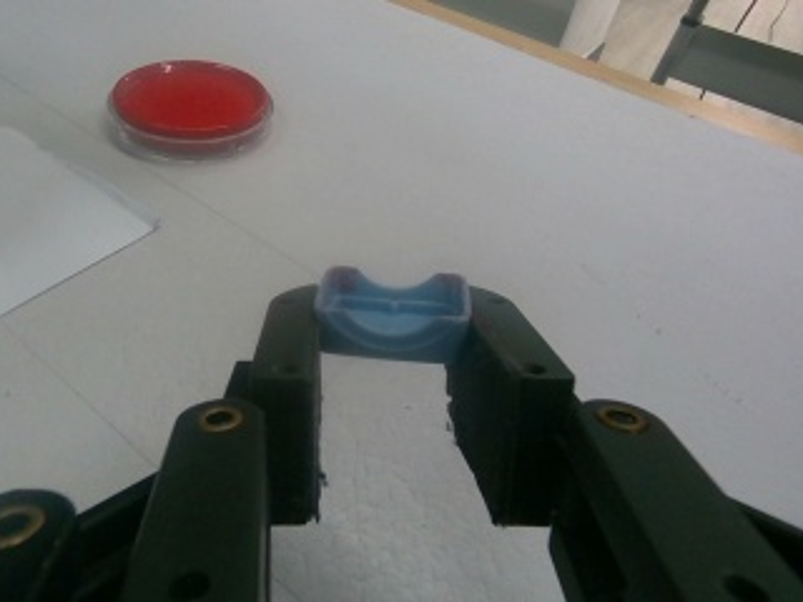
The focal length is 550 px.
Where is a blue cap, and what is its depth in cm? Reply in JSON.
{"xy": [390, 312], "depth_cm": 9.5}
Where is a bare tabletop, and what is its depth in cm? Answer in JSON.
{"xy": [623, 214], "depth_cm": 26.8}
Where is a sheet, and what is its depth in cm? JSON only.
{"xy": [18, 227], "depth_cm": 21.0}
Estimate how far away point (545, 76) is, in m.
0.372
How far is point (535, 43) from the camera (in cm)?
47.6
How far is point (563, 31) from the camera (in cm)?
151.8
